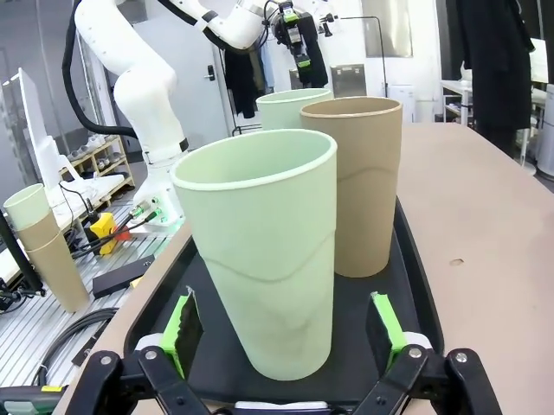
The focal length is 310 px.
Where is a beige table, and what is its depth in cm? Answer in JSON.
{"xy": [485, 225], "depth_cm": 33.3}
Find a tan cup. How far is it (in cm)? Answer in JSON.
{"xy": [359, 181], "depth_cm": 23.6}
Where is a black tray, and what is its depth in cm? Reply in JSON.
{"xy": [420, 295], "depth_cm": 24.7}
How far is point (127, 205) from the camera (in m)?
0.94
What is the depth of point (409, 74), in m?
3.45
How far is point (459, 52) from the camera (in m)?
3.08
